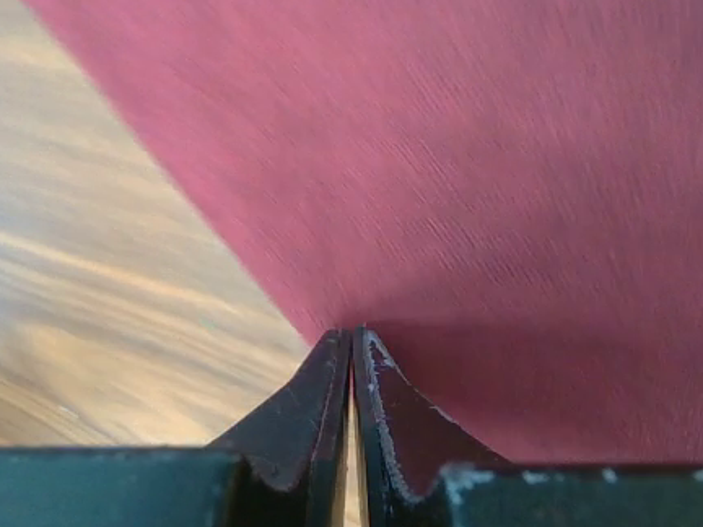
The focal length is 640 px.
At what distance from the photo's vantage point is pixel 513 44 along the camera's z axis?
0.374 feet

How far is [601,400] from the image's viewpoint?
0.448ft

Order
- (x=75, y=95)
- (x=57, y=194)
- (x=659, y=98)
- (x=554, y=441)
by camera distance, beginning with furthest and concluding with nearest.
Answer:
(x=57, y=194) → (x=75, y=95) → (x=554, y=441) → (x=659, y=98)

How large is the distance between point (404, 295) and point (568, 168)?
0.050 metres

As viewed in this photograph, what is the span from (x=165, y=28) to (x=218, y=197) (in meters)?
0.043

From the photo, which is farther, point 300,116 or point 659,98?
point 300,116

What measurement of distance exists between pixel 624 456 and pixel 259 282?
0.100 metres

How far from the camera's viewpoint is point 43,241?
0.742 ft

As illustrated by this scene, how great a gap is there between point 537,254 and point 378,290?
0.134ft

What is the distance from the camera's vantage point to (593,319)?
12.9 centimetres

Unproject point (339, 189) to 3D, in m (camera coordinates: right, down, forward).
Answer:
(-0.003, -0.017, 0.148)

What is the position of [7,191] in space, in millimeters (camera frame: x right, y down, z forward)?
(-121, -25, 224)

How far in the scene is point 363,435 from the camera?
0.281 feet

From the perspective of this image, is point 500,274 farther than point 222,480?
Yes

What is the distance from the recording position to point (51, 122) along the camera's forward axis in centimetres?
19.5

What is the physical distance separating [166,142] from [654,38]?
12.0 cm

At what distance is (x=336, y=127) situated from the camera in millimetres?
140

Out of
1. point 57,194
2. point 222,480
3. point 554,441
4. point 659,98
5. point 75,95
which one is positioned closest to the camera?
point 222,480

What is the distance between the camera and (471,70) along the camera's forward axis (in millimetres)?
120

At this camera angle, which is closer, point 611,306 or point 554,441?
point 611,306

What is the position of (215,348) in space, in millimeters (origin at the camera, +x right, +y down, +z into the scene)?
(-42, 27, 200)

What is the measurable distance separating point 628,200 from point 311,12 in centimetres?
7.3

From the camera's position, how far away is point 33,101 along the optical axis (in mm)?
195
